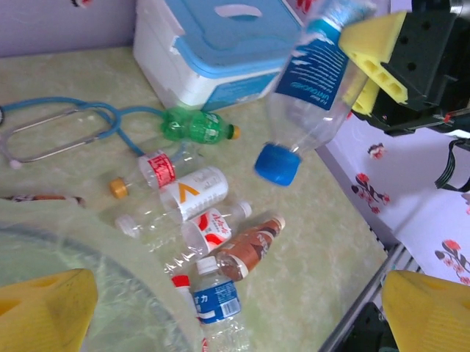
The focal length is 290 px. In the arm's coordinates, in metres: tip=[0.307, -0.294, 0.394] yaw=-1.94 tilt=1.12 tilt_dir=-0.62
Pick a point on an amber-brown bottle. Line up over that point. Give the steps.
Amber-brown bottle: at (250, 246)
Spot straight below the gripper: (163, 300)
Offset right in the image ≈ 0.181 m
Offset up in the image ≈ 0.122 m
Image right, in the arm's axes = (cos(yaw), sin(yaw)) = (cos(-1.94), sin(-1.94)) = (-0.361, -0.933)
Image up, in the arm's axes = (-sin(yaw), cos(yaw)) = (0.933, -0.361)
Move = offset right · image right + offset up · image up = 0.181 · (-0.361, -0.933) + 0.122 · (0.933, -0.361) = (0.048, -0.213) m
Target = tip + move = (0.307, -0.294) + (0.048, -0.213) = (0.355, -0.507) m
Length of the move = √(0.048² + (-0.213)²) = 0.218 m
Lined up before moving (within 0.02 m)? 0.218 ≥ 0.02, so no
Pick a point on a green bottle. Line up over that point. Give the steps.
Green bottle: at (194, 125)
Spot straight below the gripper: (163, 300)
Offset right in the image ≈ 0.063 m
Offset up in the image ≈ 0.322 m
Image right, in the arm's axes = (cos(yaw), sin(yaw)) = (cos(-1.94), sin(-1.94)) = (-0.361, -0.933)
Image up, in the arm's axes = (-sin(yaw), cos(yaw)) = (0.933, -0.361)
Move = offset right · image right + offset up · image up = 0.063 · (-0.361, -0.933) + 0.322 · (0.933, -0.361) = (0.278, -0.175) m
Target = tip + move = (0.307, -0.294) + (0.278, -0.175) = (0.585, -0.469) m
Length of the move = √(0.278² + (-0.175)²) = 0.328 m
Lined up before moving (within 0.02 m)? 0.328 ≥ 0.02, so no
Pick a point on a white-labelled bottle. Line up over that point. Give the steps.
White-labelled bottle: at (194, 198)
Spot straight below the gripper: (163, 300)
Offset right in the image ≈ 0.078 m
Offset up in the image ≈ 0.179 m
Image right, in the arm's axes = (cos(yaw), sin(yaw)) = (cos(-1.94), sin(-1.94)) = (-0.361, -0.933)
Image up, in the arm's axes = (-sin(yaw), cos(yaw)) = (0.933, -0.361)
Move = offset right · image right + offset up · image up = 0.078 · (-0.361, -0.933) + 0.179 · (0.933, -0.361) = (0.139, -0.137) m
Target = tip + move = (0.307, -0.294) + (0.139, -0.137) = (0.446, -0.431) m
Length of the move = √(0.139² + (-0.137)²) = 0.195 m
Lined up before moving (within 0.02 m)? 0.195 ≥ 0.02, so no
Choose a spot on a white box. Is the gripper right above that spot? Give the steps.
White box: at (221, 44)
Spot straight below the gripper: (163, 300)
Offset right in the image ≈ 0.057 m
Offset up in the image ≈ 0.396 m
Image right, in the arm's axes = (cos(yaw), sin(yaw)) = (cos(-1.94), sin(-1.94)) = (-0.361, -0.933)
Image up, in the arm's axes = (-sin(yaw), cos(yaw)) = (0.933, -0.361)
Move = offset right · image right + offset up · image up = 0.057 · (-0.361, -0.933) + 0.396 · (0.933, -0.361) = (0.349, -0.196) m
Target = tip + move = (0.307, -0.294) + (0.349, -0.196) = (0.656, -0.490) m
Length of the move = √(0.349² + (-0.196)²) = 0.400 m
Lined up (within 0.02 m)? 0.400 ≥ 0.02, so no
